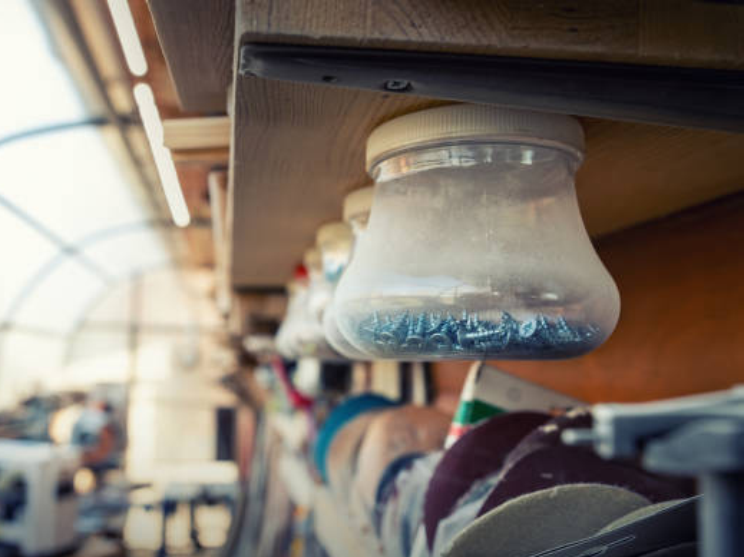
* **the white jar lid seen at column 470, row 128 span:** 10 cm
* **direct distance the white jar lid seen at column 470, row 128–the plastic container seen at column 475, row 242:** 5 cm
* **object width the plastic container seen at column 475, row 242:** 12 cm
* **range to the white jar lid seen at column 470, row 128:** 44 cm
